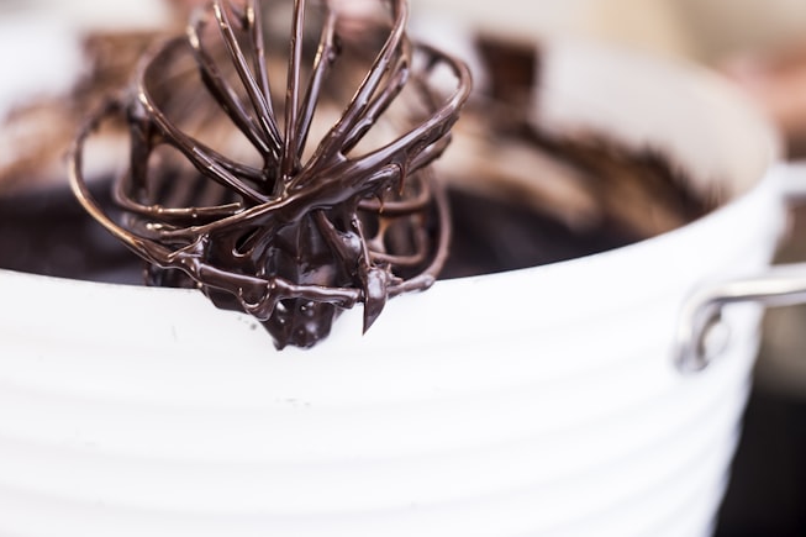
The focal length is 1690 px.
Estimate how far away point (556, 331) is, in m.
0.286
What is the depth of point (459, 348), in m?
0.281
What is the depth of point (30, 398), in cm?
28.4
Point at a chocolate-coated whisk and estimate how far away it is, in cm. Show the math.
Location: (278, 163)
Edge pixels: (133, 248), (456, 59)
Span in the image = √((456 − 133)² + (248 − 59)²) = 374 px
Real span ≈ 6.5 cm
Depth = focal length × real span / span in the image = 1690 × 6.5 / 374 = 29.4 cm
